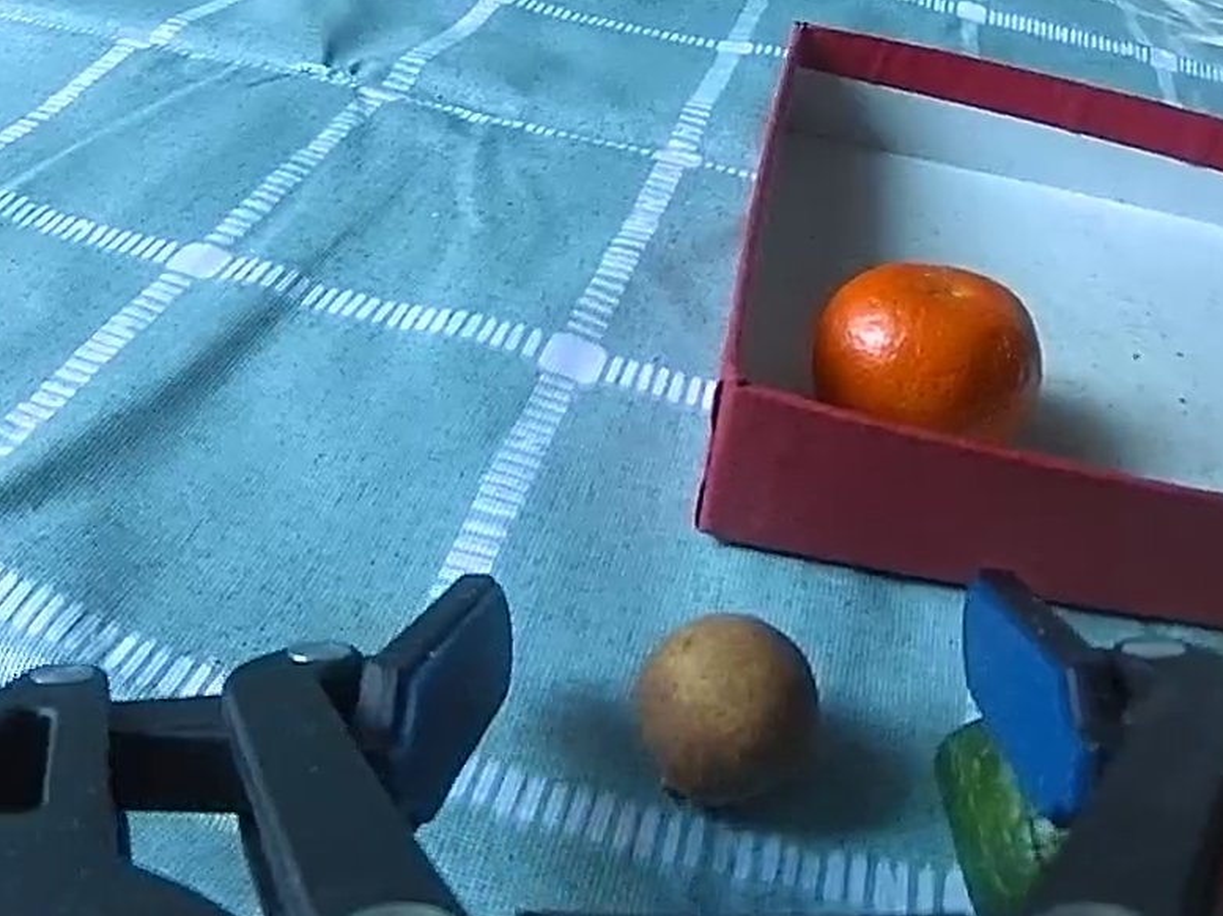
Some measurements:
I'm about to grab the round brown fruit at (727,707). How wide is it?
2.5 cm.
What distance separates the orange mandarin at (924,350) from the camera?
20.9 cm.
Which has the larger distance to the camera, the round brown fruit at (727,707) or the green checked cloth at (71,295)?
The green checked cloth.
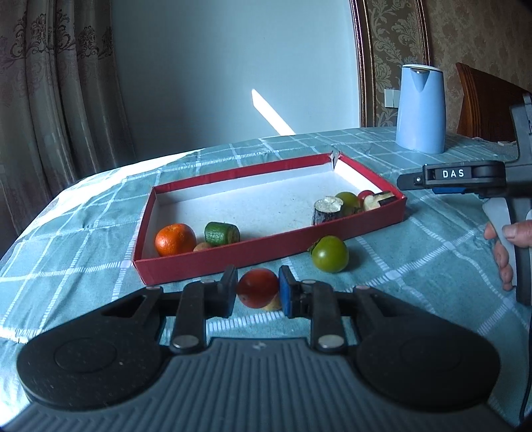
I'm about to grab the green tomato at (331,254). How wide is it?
3.4 cm.
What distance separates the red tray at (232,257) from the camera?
22.8 cm.
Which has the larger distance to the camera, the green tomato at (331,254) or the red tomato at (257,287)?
The green tomato.
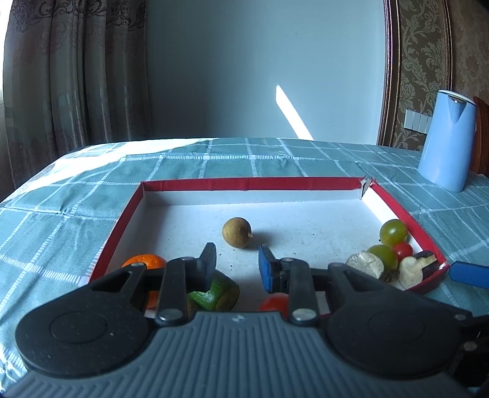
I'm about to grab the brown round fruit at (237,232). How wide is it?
2.9 cm.
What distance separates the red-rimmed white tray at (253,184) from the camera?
28.6 cm.
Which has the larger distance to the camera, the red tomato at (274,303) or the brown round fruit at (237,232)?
The brown round fruit.
